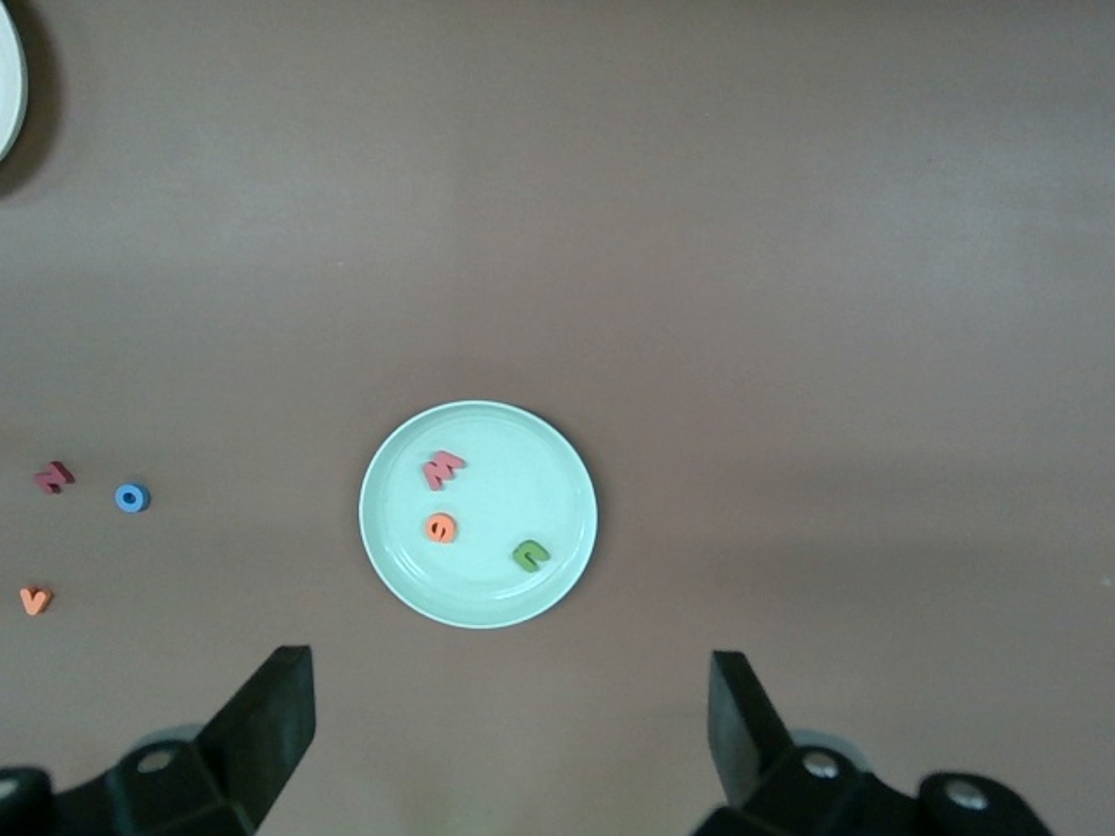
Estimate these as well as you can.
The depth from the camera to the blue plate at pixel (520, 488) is 23 in.
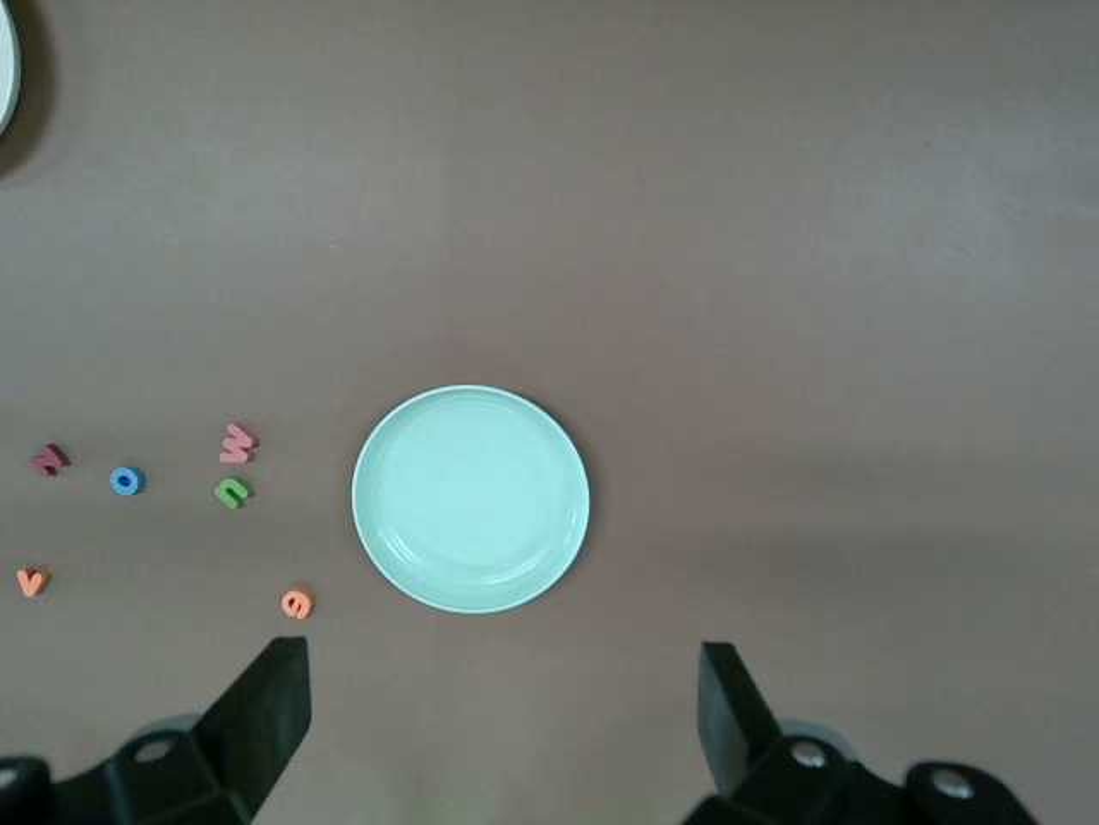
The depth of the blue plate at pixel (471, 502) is 23 in.
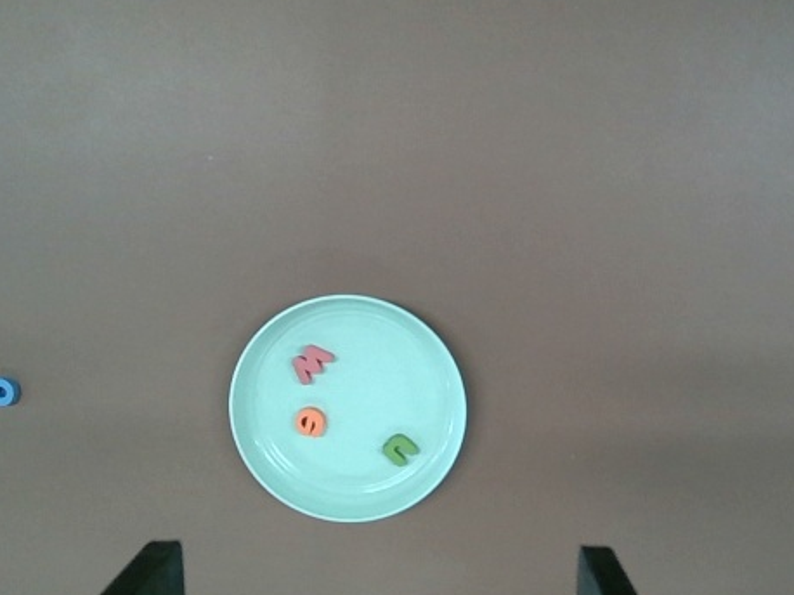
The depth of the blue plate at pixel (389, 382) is 23 in.
